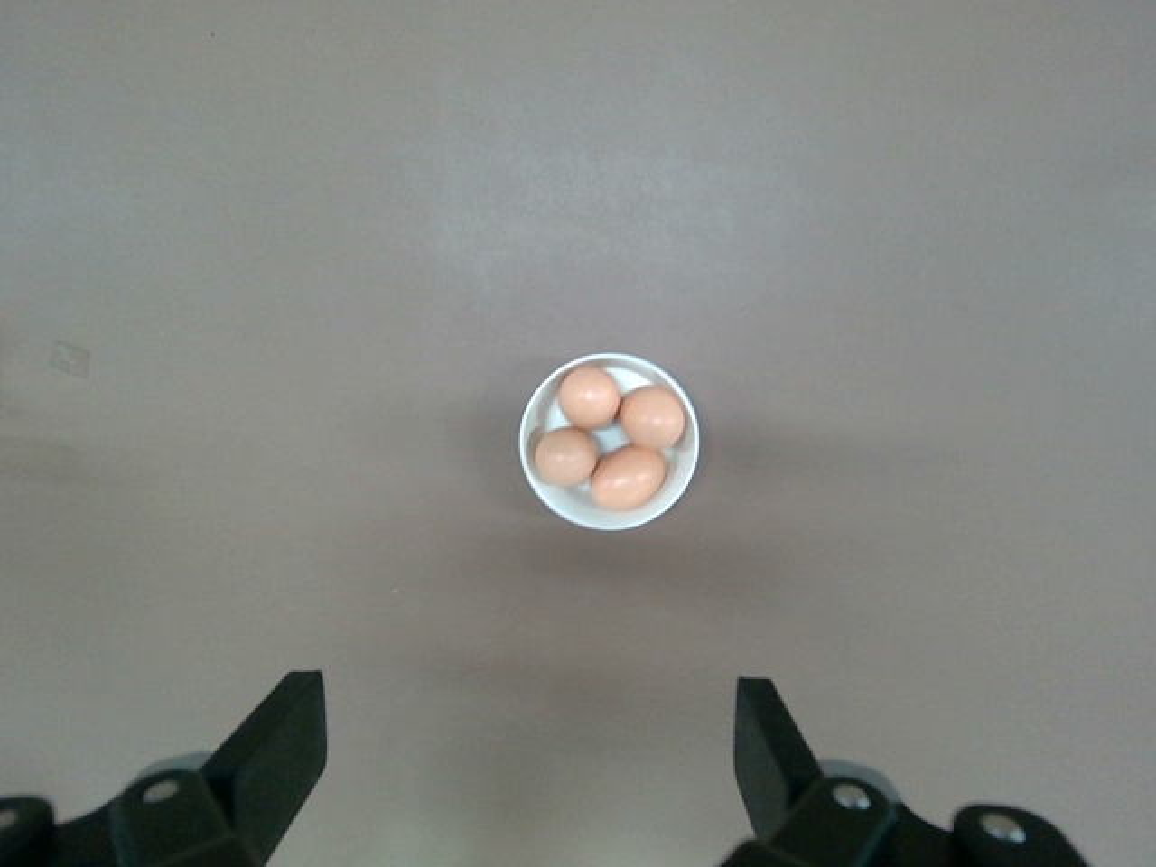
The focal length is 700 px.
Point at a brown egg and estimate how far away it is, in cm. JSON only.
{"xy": [627, 477], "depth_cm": 46.7}
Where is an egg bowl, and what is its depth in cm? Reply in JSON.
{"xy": [571, 504], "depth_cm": 48.2}
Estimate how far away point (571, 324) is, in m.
0.499
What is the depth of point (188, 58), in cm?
48.5
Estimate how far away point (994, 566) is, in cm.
50.9
